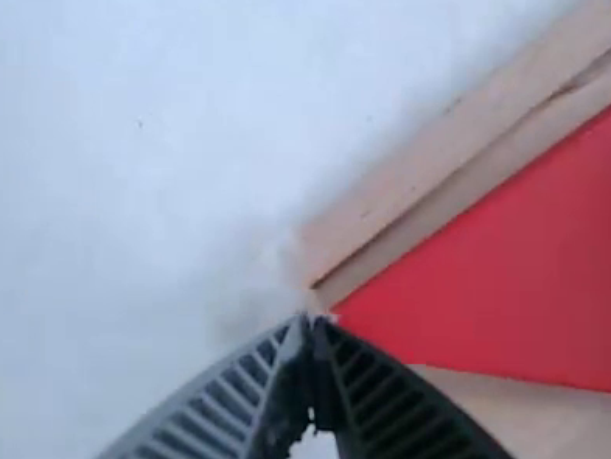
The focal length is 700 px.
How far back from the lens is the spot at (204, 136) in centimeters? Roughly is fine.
Approximately 14 cm
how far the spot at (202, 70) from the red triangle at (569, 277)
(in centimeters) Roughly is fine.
Approximately 8 cm
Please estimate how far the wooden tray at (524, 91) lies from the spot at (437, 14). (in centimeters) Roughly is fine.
Approximately 2 cm
